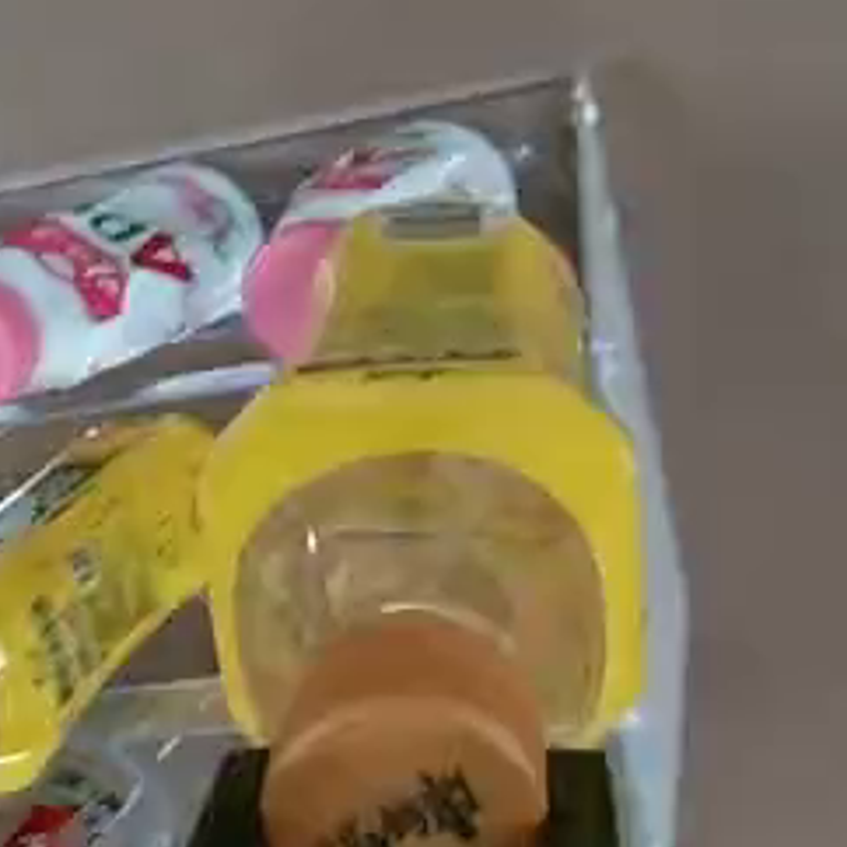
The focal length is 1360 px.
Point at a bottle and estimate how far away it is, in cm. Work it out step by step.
Position in the image: (131, 274)
Edges: (44, 218), (111, 364)
Span in pixels = √((111 - 44)² + (364 - 218)²) = 161 px
Physical span ≈ 5.3 cm
Distance from the camera = focal length · physical span / span in pixels = 1360 · 5.3 / 161 = 44.8 cm
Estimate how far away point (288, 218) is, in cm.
38.8
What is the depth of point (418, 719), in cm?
13.4
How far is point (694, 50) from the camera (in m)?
0.539
